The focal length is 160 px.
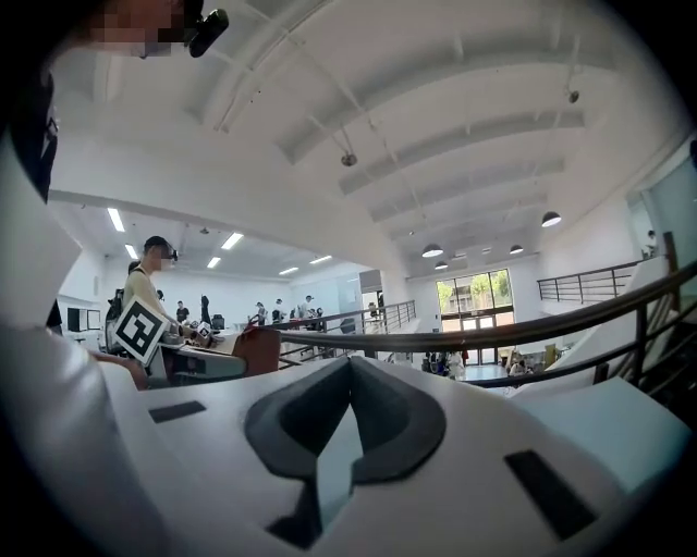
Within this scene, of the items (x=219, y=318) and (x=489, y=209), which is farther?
(x=219, y=318)

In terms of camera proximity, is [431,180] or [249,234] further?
[431,180]

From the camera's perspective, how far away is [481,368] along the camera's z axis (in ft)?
15.558

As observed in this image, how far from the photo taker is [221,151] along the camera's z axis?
1.519 meters

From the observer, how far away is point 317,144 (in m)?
2.015

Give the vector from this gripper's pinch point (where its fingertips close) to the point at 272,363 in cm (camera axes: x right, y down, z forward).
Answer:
(-11.5, 8.3, 12.1)

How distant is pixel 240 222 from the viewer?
1.734 m

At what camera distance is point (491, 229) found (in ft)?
14.418

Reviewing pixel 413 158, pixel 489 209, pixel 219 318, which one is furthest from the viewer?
pixel 219 318

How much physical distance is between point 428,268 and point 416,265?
1.577 ft

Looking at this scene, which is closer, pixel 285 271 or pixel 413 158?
pixel 413 158

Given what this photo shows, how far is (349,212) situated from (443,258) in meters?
4.194

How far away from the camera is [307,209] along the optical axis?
2.695 m

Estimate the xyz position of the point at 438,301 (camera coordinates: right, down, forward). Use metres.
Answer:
(3.474, 0.968, 6.027)

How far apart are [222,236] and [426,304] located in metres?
7.528

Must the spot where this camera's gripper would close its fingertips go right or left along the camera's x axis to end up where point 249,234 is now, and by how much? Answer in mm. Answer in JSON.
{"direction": "left", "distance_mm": 1344}

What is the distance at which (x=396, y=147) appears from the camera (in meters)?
2.433

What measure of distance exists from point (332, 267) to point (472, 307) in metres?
5.606

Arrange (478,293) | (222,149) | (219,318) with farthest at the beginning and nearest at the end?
(478,293), (219,318), (222,149)

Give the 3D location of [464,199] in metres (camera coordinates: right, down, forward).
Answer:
(2.915, -1.996, 3.489)

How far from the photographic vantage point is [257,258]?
5630 mm

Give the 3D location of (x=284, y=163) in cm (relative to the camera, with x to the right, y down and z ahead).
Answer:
(-110.3, -191.5, 233.6)

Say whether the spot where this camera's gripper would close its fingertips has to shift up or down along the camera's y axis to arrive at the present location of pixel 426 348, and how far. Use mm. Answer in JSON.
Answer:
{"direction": "down", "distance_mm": 255}

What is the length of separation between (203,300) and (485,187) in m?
7.470

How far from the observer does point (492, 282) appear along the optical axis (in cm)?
513.0

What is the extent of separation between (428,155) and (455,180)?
1.243 meters

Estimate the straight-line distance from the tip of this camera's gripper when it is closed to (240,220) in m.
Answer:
2.242
